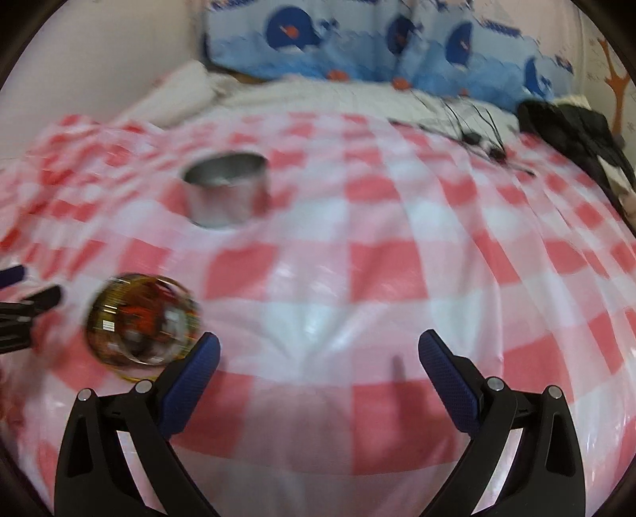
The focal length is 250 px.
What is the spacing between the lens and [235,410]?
109mm

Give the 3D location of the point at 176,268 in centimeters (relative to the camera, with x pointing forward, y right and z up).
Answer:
(18.9, -12.5, -0.1)

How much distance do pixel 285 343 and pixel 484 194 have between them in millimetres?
260

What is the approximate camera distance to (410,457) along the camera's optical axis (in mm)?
85

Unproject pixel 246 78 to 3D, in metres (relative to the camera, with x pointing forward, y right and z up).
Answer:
(0.743, -0.295, 0.760)

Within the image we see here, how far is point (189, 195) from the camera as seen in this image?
217mm

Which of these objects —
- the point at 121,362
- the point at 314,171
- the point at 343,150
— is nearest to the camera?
the point at 121,362

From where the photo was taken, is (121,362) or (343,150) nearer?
(121,362)

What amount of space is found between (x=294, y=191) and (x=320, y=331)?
6.76 inches

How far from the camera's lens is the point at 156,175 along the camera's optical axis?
29.4 cm

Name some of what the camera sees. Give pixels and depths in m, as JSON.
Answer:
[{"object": "tin", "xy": [226, 192], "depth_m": 0.213}]

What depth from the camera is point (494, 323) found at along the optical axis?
0.128 meters

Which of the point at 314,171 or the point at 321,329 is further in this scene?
the point at 314,171

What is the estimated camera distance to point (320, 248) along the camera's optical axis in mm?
190

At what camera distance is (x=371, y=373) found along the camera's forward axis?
12.5 centimetres

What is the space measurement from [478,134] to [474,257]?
21.83 inches

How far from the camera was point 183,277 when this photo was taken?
18.1 centimetres

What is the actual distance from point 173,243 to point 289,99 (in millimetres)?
652
